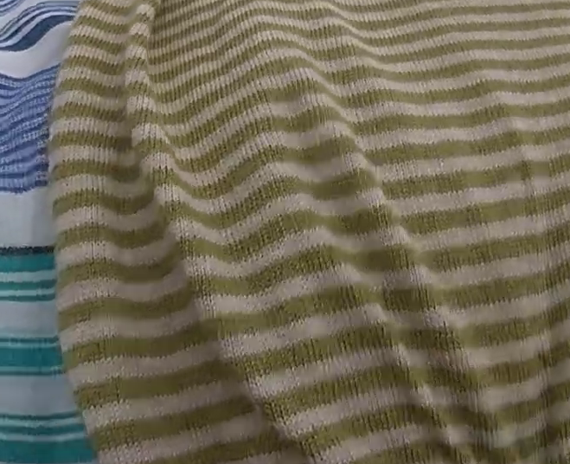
How far does the camera sit from pixel (474,434)?

3.3 inches, roughly.

what depth is pixel (339,338) at

Roughly 3.5 inches.

What distance separates pixel (128,138) from the camera?

4.6 inches, roughly.

